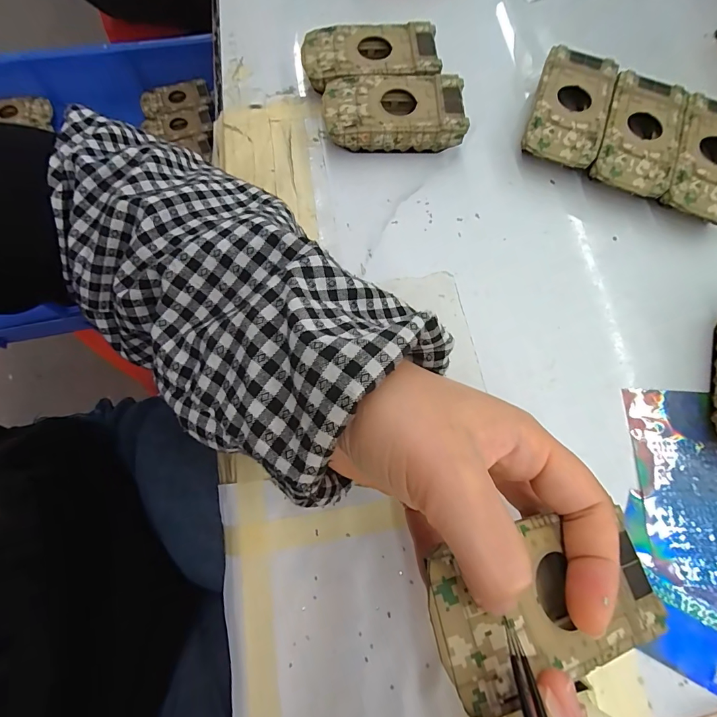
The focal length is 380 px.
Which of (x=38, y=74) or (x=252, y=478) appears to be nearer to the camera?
(x=252, y=478)

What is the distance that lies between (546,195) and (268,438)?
261 mm

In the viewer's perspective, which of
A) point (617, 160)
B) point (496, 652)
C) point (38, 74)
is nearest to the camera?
point (496, 652)

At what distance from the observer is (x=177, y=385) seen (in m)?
0.163

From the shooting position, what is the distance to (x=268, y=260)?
0.538 ft

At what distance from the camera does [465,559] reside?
0.358ft

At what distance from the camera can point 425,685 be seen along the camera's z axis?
186mm

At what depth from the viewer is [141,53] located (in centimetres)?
50.2

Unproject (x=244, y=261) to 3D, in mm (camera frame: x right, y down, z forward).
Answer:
(-49, -42, 164)

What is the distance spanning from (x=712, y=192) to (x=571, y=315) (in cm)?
12.5

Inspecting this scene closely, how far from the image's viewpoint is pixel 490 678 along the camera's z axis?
12.1 centimetres

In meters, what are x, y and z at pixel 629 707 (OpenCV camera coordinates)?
(0.133, 0.171, 0.188)

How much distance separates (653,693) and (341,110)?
37.7 centimetres

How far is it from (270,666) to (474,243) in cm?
26.9

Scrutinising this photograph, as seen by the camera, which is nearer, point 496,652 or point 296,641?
point 496,652

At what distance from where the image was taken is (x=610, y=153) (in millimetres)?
257

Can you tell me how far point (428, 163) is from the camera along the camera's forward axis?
0.279 metres

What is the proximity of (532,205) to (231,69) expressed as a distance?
0.823 feet

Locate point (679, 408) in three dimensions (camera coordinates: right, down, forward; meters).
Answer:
(0.195, 0.030, 0.232)

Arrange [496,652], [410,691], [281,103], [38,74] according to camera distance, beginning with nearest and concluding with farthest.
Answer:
[496,652] → [410,691] → [281,103] → [38,74]

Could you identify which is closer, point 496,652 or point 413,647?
point 496,652

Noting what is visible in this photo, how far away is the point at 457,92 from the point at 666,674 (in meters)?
0.361

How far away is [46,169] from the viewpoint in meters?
0.201
